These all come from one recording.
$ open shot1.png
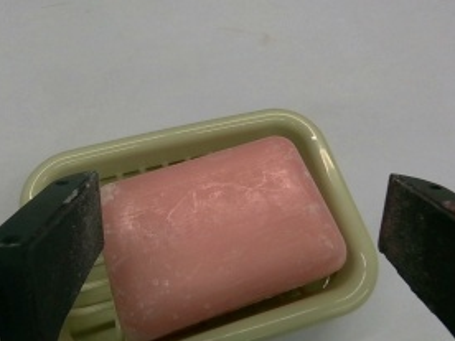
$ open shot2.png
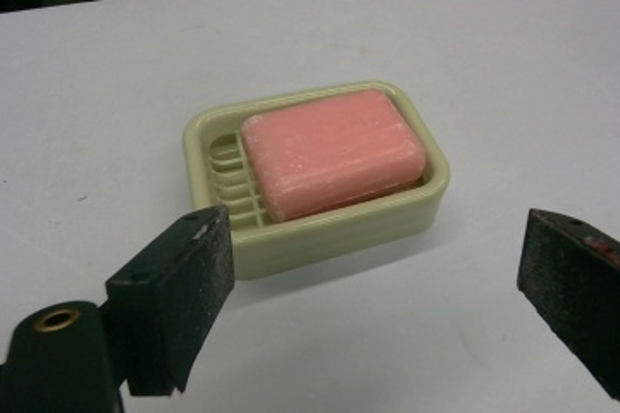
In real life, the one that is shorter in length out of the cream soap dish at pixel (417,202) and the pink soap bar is the pink soap bar.
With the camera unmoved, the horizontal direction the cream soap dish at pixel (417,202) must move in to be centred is left.
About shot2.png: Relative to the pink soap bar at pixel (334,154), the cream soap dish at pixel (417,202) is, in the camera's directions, 38 mm right, 21 mm down and 7 mm forward.
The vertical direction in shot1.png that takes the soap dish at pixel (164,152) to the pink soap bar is down.
